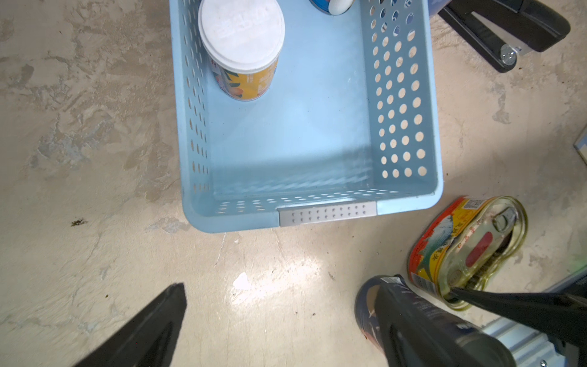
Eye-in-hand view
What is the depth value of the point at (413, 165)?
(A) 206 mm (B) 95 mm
(A) 206 mm
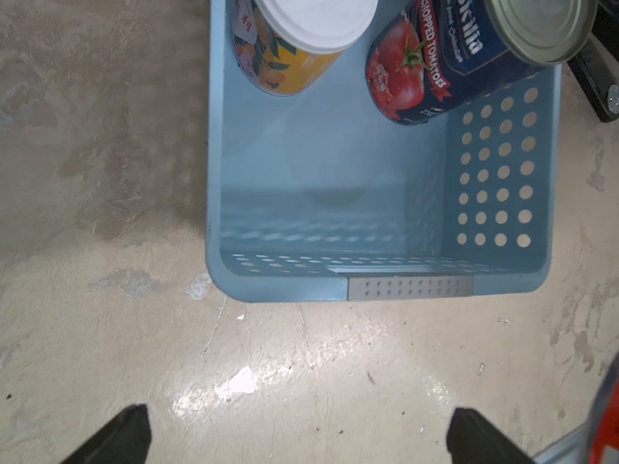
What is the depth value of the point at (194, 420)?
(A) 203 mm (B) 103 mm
(A) 203 mm
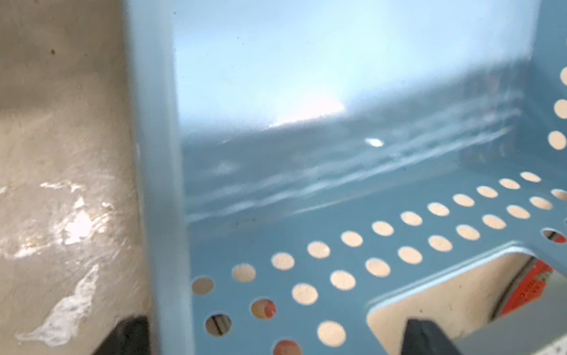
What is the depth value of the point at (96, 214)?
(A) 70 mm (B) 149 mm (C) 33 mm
(B) 149 mm
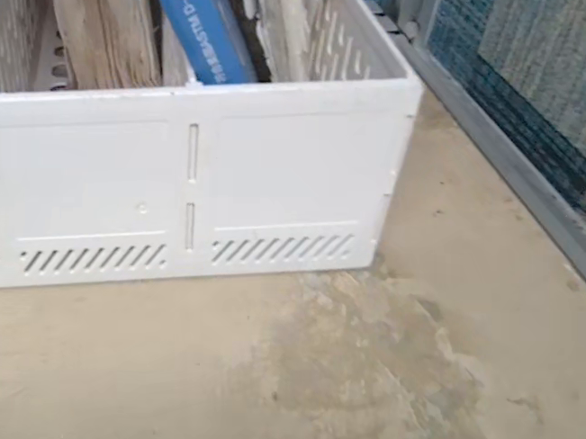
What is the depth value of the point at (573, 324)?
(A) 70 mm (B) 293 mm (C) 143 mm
(B) 293 mm
